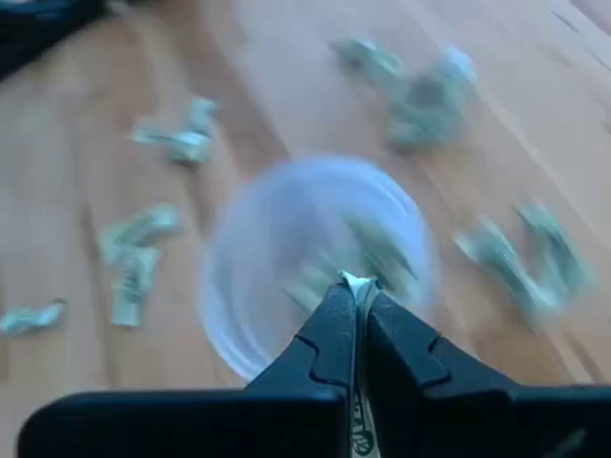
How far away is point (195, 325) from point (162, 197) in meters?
0.113

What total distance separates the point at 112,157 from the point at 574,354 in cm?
38.1

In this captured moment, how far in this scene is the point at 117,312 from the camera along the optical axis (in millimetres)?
310

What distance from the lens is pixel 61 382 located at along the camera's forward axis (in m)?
0.307

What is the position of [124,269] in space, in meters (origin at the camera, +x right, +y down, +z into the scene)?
(-0.139, 0.031, 0.323)

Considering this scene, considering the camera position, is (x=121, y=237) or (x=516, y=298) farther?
(x=121, y=237)

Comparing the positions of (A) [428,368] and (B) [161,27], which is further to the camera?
(B) [161,27]

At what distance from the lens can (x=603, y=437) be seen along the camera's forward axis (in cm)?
3.5

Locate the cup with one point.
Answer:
[288, 255]

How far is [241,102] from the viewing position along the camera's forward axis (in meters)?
0.350

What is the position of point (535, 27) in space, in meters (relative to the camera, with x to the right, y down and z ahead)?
(0.160, -0.141, 0.279)

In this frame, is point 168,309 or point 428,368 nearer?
point 428,368

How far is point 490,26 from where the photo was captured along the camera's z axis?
0.293m

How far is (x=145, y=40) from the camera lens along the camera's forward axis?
429 mm

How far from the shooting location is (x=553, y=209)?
0.762 ft

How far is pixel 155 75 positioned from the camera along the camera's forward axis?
0.401 meters

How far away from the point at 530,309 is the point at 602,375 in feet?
0.145

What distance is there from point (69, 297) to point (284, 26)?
29.1cm
